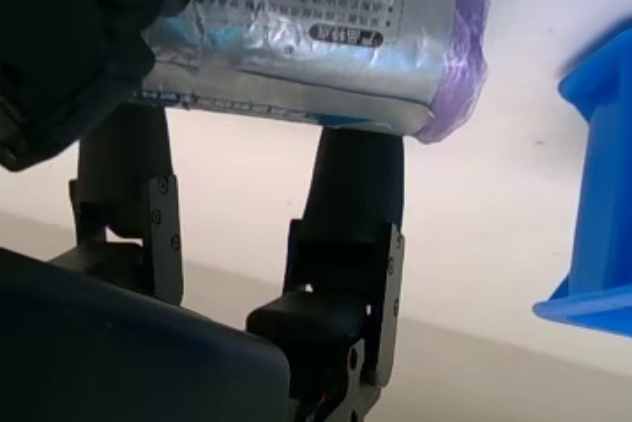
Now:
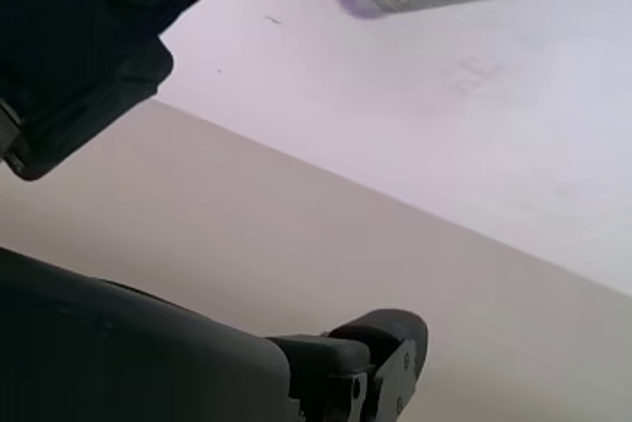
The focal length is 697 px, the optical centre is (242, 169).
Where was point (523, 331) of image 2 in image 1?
[448, 416]
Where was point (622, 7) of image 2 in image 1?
[461, 266]
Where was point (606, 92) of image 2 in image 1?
[468, 293]
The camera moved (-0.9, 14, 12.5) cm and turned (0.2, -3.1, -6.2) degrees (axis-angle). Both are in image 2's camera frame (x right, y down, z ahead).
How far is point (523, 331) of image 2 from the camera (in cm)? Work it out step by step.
In image 1: (448, 416)
Lens distortion: small
Without the rotation = (448, 416) rotated by (-0.2, 3.1, 6.2) degrees = (461, 446)
Disparity in y = 446 − 331 = 115 px
Pixels from centre = 446 − 169 = 277 px
Depth = (focal length × move down − pixels from centre × move ahead) / disparity = (697 × 14 − 277 × 12.5) / 115 = (9758 − 3462.5) / 115 = 6295.5 / 115 = 54.7 cm
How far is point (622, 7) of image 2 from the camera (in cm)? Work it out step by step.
In image 1: (461, 266)
Lens distortion: small
Without the rotation = (461, 266) rotated by (-0.2, 3.1, 6.2) degrees = (491, 296)
Disparity in y = 296 − 7 = 289 px
Pixels from centre = 296 − 169 = 127 px
Depth = (focal length × move down − pixels from centre × move ahead) / disparity = (697 × 14 − 127 × 12.5) / 289 = (9758 − 1587.5) / 289 = 8170.5 / 289 = 28.3 cm
